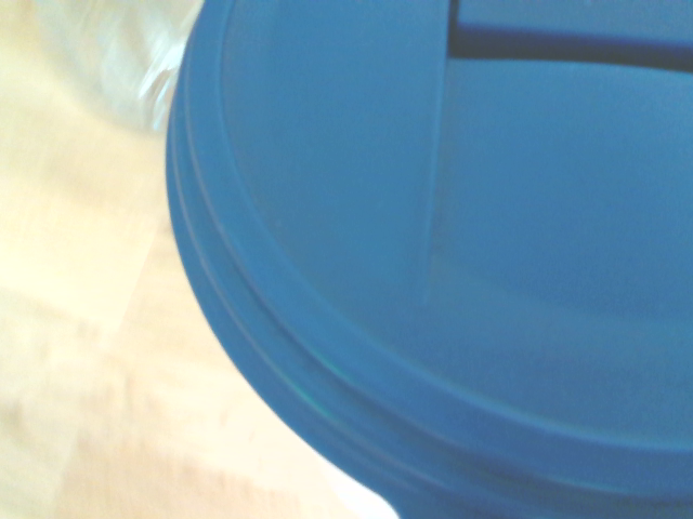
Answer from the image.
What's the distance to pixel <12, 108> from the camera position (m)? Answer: Close to 0.336 m.
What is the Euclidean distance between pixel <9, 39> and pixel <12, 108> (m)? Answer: About 0.036 m apart.
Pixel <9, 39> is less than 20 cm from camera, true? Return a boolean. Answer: false
